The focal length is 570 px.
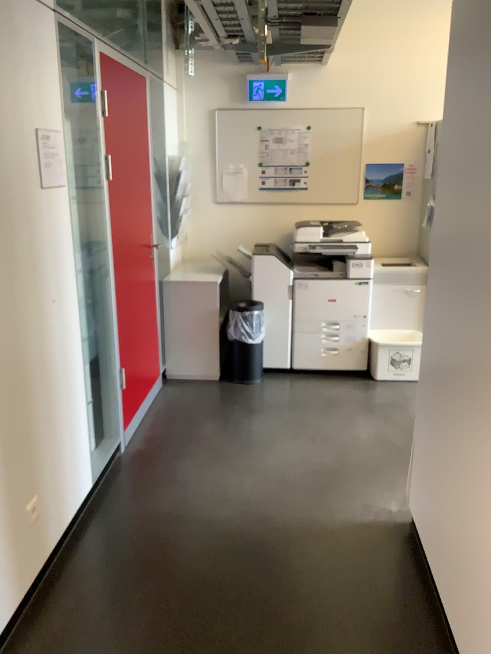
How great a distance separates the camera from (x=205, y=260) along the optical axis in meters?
4.76

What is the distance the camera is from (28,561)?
2085 mm

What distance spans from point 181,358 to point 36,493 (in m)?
2.22

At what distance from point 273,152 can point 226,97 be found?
583 millimetres

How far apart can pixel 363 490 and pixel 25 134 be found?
220cm

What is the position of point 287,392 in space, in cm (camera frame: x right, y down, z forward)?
(30, 48, 415)

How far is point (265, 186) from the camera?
4.75m

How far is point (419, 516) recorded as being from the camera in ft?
7.66

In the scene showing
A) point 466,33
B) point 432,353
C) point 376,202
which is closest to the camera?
point 466,33

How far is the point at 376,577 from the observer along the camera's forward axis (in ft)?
7.41

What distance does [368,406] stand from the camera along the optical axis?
12.8ft

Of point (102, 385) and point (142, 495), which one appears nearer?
point (142, 495)

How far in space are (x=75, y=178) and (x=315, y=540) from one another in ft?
6.55

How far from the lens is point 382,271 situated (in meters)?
4.36

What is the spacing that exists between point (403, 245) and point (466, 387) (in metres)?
3.22

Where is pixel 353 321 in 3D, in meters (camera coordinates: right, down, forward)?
(0.82, -0.04, 4.35)

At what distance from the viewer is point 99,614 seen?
2067 mm

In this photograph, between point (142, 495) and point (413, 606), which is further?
point (142, 495)

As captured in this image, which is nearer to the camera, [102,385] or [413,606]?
[413,606]

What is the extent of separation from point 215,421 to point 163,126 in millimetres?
2113

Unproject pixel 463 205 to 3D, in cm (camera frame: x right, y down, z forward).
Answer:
(72, -40, 187)

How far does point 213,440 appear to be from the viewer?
3401 millimetres

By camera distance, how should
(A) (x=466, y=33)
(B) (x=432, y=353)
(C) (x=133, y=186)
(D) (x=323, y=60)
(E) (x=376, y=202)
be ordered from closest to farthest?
(A) (x=466, y=33) < (B) (x=432, y=353) < (C) (x=133, y=186) < (D) (x=323, y=60) < (E) (x=376, y=202)
